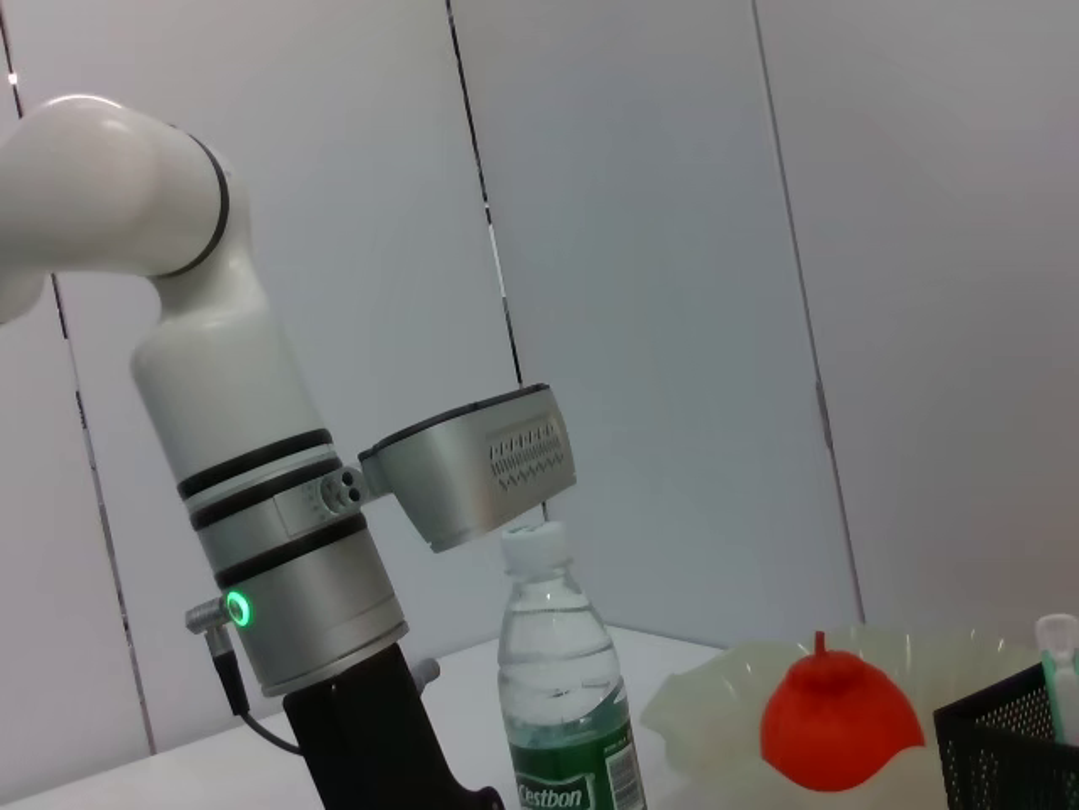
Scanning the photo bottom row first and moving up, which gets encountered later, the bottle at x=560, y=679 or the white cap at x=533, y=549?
the white cap

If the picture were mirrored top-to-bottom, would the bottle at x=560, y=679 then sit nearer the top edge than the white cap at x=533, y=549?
yes

